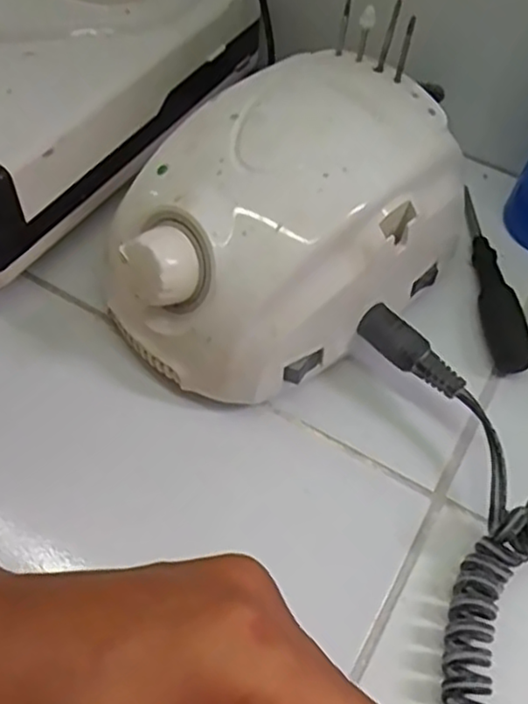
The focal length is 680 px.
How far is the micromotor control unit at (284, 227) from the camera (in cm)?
28.2
